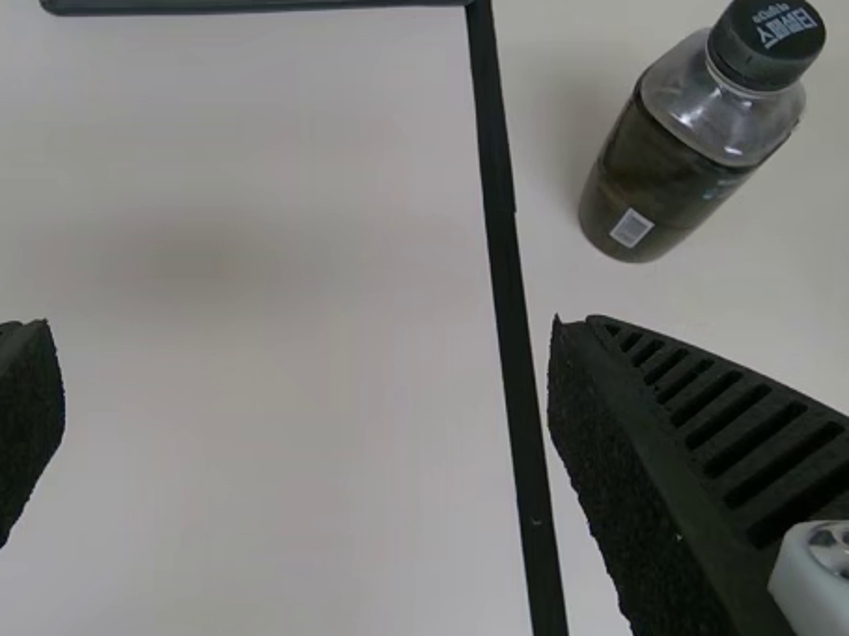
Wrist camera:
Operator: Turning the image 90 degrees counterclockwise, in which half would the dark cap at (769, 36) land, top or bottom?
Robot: top
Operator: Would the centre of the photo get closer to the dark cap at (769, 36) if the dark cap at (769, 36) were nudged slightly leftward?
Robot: yes
